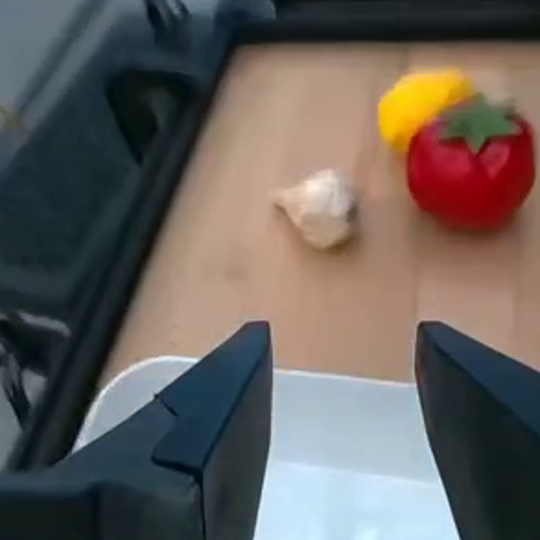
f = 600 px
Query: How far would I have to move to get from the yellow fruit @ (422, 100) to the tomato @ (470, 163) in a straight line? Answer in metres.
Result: around 0.054 m
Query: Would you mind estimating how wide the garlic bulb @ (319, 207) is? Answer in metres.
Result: around 0.037 m
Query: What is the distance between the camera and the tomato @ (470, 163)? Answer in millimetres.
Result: around 296 mm
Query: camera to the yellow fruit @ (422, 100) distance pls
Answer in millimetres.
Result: around 329 mm
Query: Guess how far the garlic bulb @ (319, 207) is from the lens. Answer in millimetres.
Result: around 330 mm
